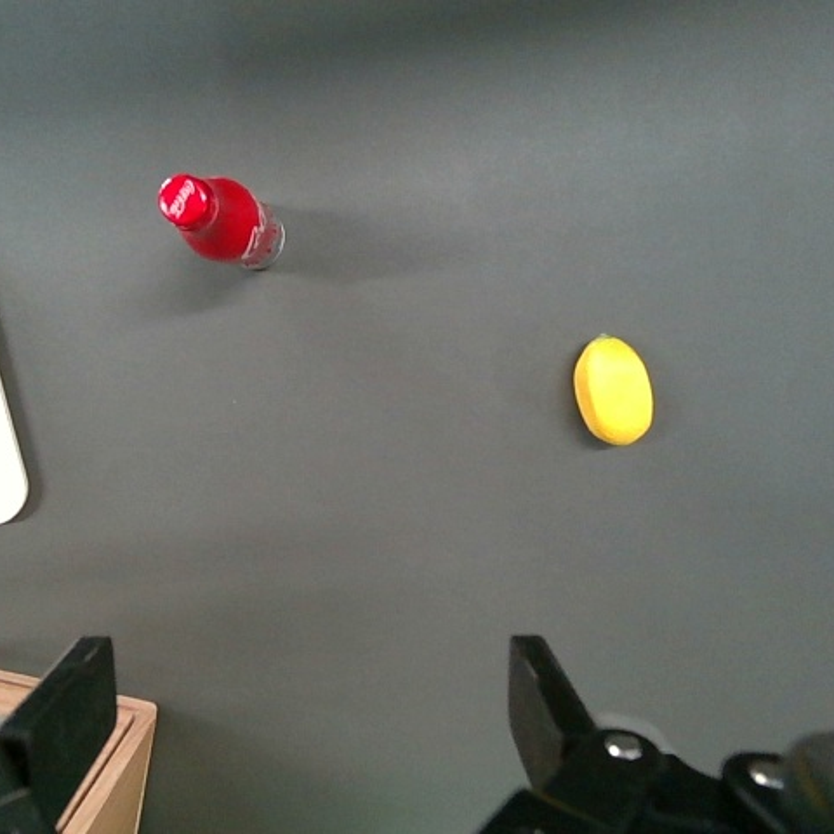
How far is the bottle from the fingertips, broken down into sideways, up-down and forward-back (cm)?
left by 6.5 / up by 13.9 / forward by 24.9
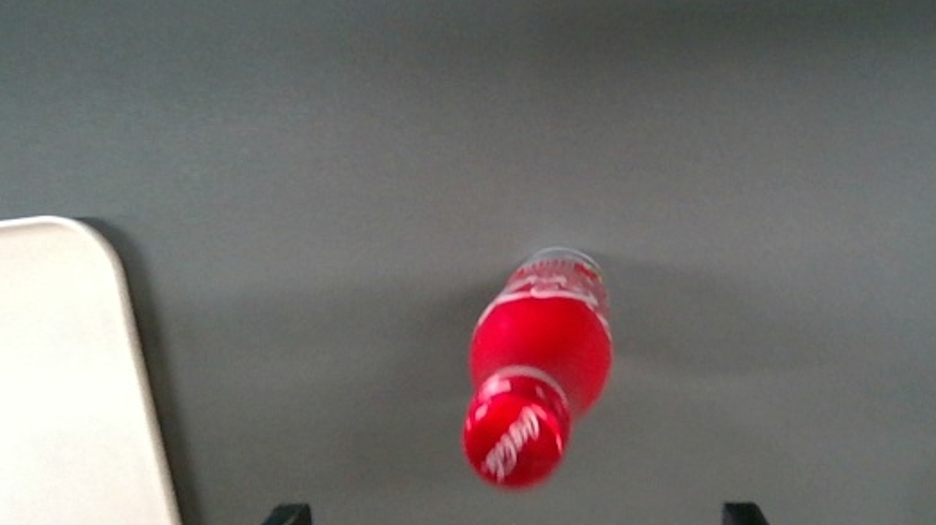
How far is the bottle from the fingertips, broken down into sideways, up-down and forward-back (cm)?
right by 0.6 / up by 2.6 / forward by 5.6
